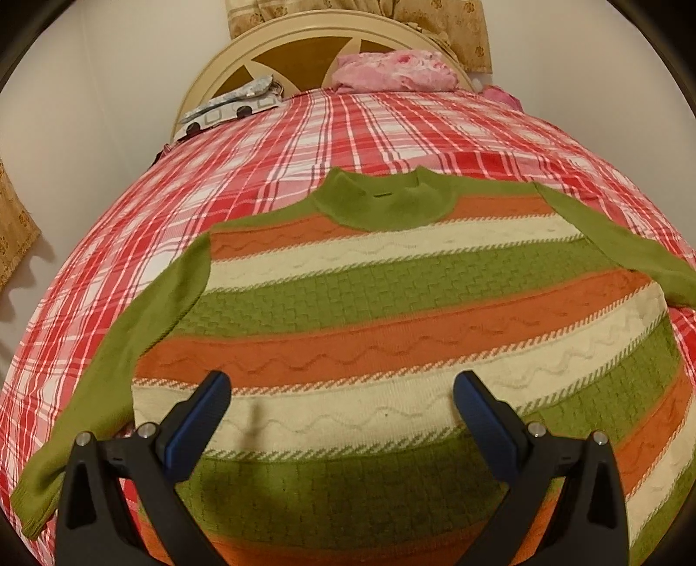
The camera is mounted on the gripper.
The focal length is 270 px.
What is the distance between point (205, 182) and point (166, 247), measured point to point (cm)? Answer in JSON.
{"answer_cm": 20.0}

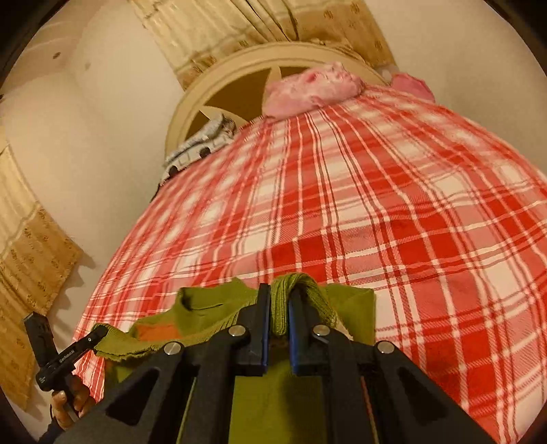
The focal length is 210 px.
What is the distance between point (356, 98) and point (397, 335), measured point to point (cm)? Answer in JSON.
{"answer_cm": 101.1}

